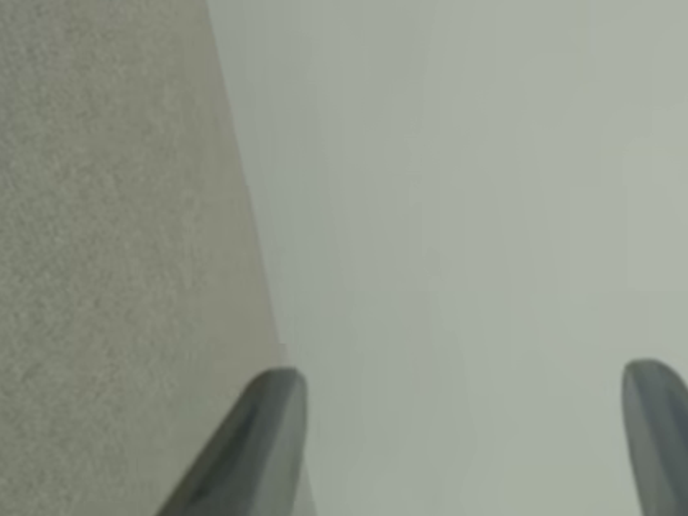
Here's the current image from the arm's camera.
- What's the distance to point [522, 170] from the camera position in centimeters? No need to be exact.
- 63 cm
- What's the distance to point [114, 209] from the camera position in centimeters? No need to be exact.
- 29 cm
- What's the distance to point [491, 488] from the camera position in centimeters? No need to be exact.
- 80 cm
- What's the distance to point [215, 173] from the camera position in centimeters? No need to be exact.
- 38 cm
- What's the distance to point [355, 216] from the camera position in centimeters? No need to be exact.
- 68 cm
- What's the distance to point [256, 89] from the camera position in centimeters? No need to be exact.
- 64 cm
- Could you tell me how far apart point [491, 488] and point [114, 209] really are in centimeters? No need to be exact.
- 61 cm
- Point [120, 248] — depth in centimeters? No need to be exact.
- 29 cm
